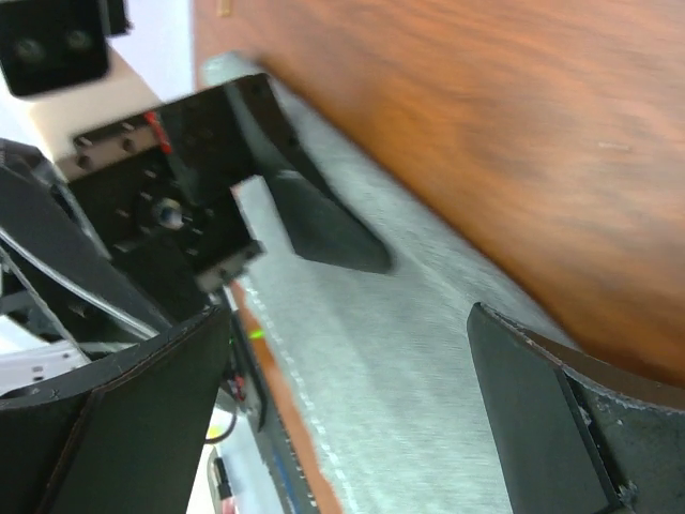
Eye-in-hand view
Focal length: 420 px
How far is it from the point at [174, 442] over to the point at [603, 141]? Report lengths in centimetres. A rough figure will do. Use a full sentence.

The distance separating the point at [174, 442] and the point at [603, 141] is roughly 13 cm.

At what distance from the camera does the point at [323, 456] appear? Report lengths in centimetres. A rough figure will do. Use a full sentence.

The range from the camera to the point at [323, 456] is 33 cm.

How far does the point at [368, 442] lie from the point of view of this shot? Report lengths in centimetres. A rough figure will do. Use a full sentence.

In camera coordinates, the point at [368, 442] has a depth of 26 cm.

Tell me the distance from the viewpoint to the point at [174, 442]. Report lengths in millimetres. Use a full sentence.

The z-distance from the camera to the point at [174, 442] is 104 mm.

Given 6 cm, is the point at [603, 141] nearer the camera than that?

No

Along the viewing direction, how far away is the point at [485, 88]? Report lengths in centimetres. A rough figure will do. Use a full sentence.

The z-distance from the camera to the point at [485, 88] is 14 cm.

